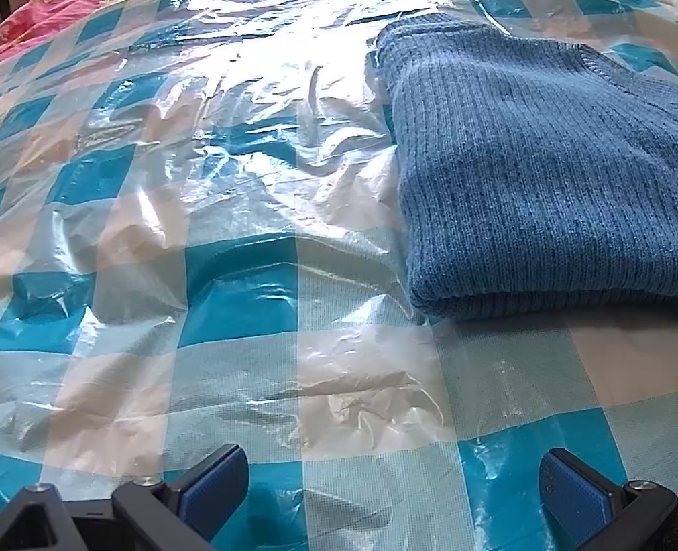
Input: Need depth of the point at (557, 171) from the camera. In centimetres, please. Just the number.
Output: 19.4
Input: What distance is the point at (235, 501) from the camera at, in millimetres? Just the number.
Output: 137
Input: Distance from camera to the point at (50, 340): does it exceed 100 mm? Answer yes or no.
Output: Yes
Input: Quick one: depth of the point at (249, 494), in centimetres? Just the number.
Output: 16.1
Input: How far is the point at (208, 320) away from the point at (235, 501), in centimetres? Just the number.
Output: 9.8
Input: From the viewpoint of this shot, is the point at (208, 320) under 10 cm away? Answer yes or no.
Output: No
